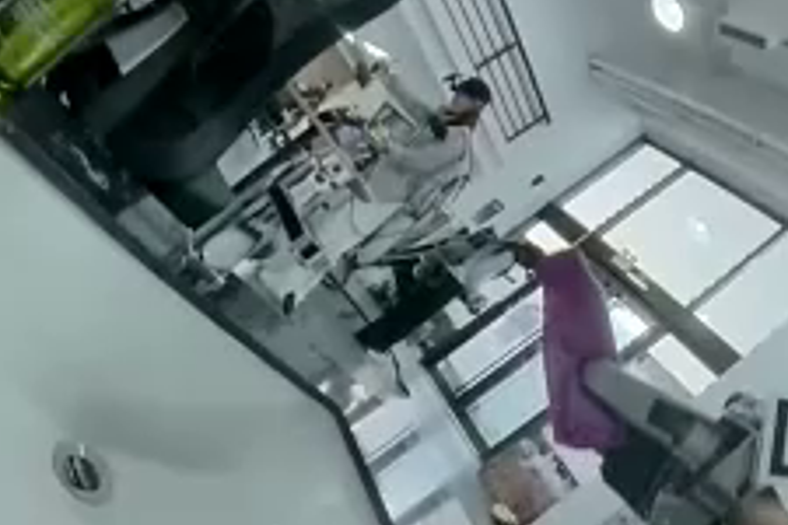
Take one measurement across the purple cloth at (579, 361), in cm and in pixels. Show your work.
Real size ≈ 15.0 cm
Edges: (567, 252), (590, 450)
Size in the image = √((590 − 567)² + (450 − 252)²) = 199 px
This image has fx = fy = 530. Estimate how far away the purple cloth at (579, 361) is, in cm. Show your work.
Distance from the camera = focal length × real size / size in the image = 530 × 15.0 / 199 = 39.9 cm
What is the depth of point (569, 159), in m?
6.970
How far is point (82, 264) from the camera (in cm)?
33.7
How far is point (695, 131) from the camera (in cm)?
605.6
